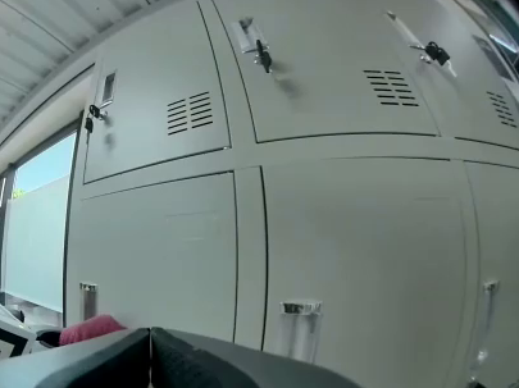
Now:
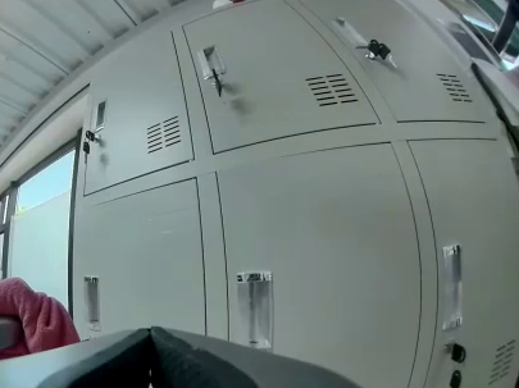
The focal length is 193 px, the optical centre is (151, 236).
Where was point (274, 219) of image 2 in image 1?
[331, 235]
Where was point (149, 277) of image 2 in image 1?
[163, 292]
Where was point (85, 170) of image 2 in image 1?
[86, 153]
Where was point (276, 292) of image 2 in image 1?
[322, 326]
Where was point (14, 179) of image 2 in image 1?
[12, 161]
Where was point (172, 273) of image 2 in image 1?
[194, 291]
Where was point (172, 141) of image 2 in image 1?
[201, 122]
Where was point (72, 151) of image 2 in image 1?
[74, 133]
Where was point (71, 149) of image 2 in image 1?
[73, 131]
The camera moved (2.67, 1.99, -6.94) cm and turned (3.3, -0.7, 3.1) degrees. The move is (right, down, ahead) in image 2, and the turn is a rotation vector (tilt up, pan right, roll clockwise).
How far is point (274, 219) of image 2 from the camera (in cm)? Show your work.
Same point in image 1: (331, 235)
Lens distortion: too large to triangulate
Estimated depth ≈ 22.2 cm
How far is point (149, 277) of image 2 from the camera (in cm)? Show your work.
Same point in image 1: (163, 292)
Lens distortion: small
Corrected for the turn = (163, 292) rotated by (-3.3, 0.7, -3.1) degrees = (169, 304)
Shift in y = 304 − 277 = 27 px
Pixels from centre = 304 − 236 = 68 px
Depth = (focal length × move down − pixels from centre × move ahead) ÷ shift = (193 × 1.99 − 68 × (-6.94)) ÷ 27 = (384.07 − (-471.92)) ÷ 27 = 855.99 ÷ 27 = 31.7 cm
